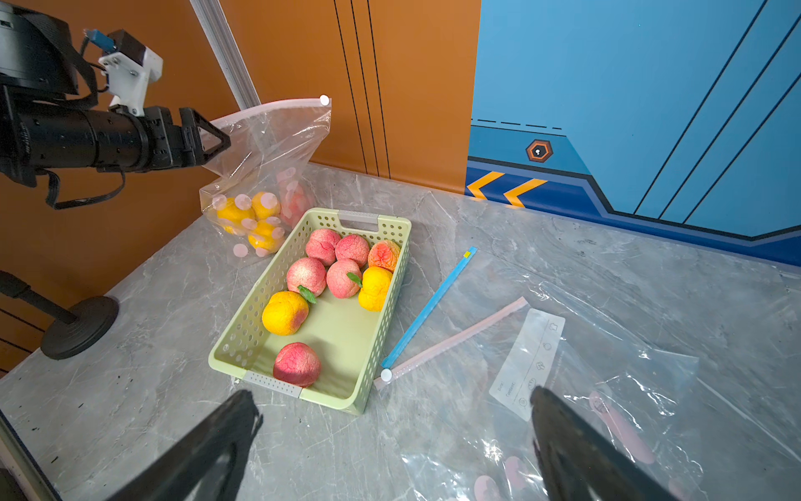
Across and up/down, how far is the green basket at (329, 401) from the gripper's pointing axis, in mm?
Left: 71 mm, down: 195 mm
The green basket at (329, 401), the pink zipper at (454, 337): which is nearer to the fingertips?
The green basket
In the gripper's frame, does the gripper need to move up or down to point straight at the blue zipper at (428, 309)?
Down
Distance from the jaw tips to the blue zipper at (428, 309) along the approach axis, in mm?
308 mm
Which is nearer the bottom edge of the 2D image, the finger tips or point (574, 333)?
The finger tips
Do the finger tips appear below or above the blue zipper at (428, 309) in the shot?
Below
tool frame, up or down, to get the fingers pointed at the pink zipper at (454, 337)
Down
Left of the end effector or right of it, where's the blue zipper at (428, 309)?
Right
